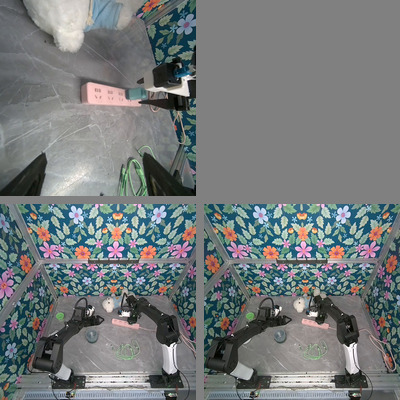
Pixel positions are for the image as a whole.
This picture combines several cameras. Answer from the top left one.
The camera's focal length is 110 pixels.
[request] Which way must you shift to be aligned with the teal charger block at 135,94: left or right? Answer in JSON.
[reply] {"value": "right"}
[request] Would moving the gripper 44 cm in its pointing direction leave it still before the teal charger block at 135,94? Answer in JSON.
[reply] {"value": false}
